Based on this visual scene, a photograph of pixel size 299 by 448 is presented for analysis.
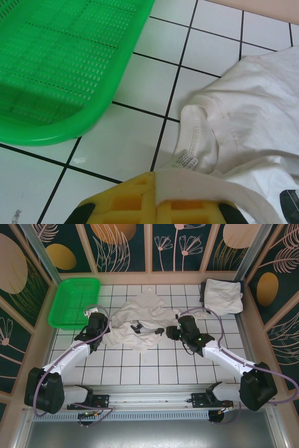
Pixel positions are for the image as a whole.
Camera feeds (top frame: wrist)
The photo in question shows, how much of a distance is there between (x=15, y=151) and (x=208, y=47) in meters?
0.33

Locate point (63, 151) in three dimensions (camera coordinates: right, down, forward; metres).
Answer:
(-0.105, 0.048, 0.239)

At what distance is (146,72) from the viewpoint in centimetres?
30.8

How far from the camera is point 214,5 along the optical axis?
40.6cm

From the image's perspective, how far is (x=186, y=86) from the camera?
0.990ft

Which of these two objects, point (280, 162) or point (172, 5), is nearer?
point (280, 162)

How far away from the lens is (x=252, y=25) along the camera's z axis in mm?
388

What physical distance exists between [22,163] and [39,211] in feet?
0.20

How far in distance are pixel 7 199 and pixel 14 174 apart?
0.082 ft

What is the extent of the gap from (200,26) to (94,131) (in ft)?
0.92

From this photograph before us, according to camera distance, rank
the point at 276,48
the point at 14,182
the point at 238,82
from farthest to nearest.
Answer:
1. the point at 276,48
2. the point at 238,82
3. the point at 14,182

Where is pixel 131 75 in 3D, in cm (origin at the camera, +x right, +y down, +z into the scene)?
(-2.8, -5.6, 30.3)

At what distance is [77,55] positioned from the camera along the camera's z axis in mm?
304

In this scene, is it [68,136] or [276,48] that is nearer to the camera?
[68,136]

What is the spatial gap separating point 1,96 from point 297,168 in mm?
400

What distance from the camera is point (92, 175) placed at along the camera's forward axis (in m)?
0.23

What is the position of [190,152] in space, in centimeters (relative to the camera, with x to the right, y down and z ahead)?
(5.4, 5.3, 25.3)

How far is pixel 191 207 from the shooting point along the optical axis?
7.2cm

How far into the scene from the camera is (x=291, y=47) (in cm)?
36.7

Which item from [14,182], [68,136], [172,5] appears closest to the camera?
[68,136]

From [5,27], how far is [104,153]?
269 millimetres

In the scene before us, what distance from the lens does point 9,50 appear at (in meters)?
0.30

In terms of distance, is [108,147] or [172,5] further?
[172,5]
